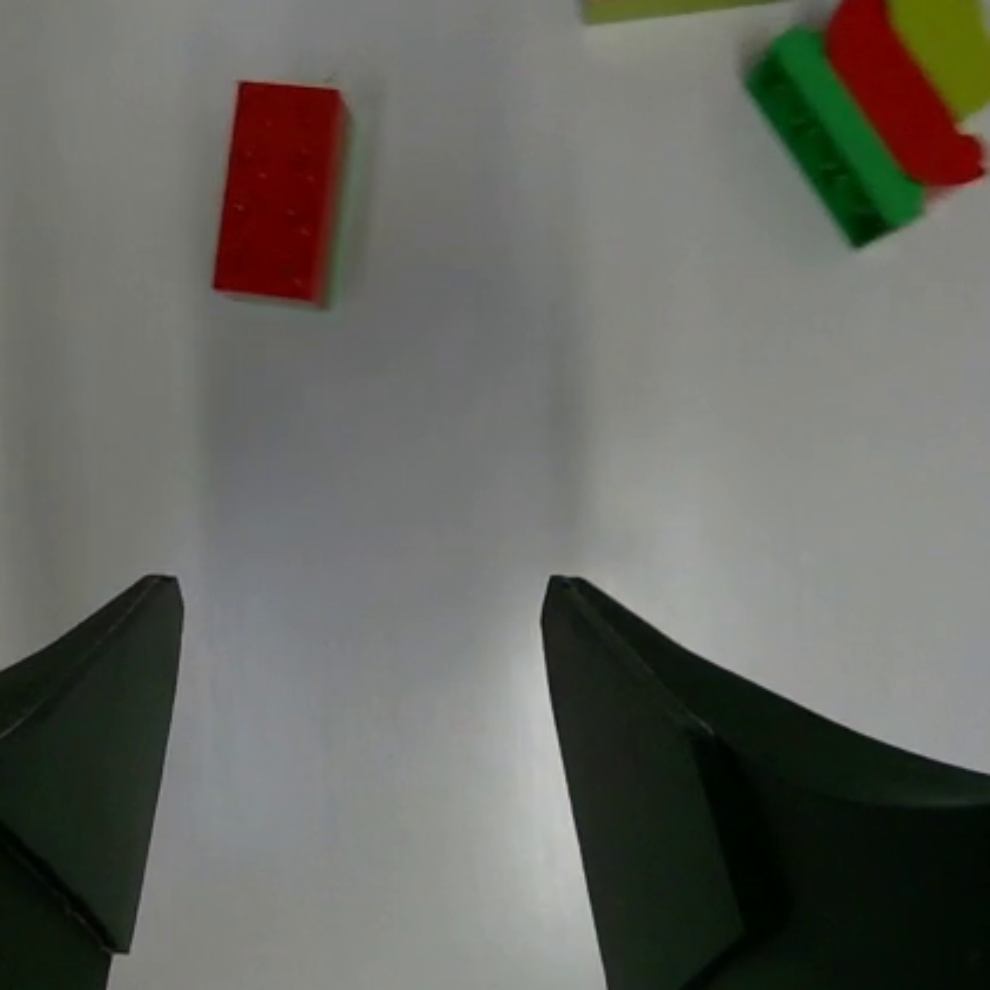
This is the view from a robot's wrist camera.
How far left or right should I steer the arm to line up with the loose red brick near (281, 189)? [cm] 2.4cm left.
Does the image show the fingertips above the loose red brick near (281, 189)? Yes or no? No.
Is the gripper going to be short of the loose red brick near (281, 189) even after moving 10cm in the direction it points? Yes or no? Yes.
